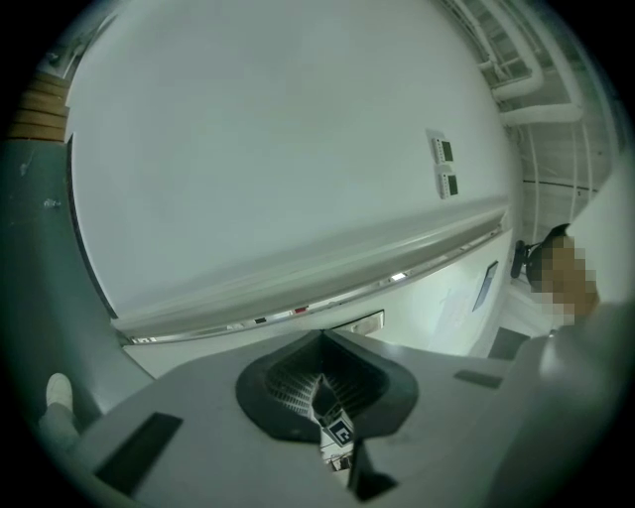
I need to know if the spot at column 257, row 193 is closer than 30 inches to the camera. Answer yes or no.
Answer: yes
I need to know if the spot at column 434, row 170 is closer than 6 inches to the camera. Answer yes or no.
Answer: no
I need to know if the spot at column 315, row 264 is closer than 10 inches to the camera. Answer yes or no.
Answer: no
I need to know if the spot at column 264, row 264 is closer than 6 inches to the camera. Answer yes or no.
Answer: no
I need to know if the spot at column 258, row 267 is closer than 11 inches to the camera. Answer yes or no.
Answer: no
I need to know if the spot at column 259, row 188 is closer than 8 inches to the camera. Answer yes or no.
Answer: no
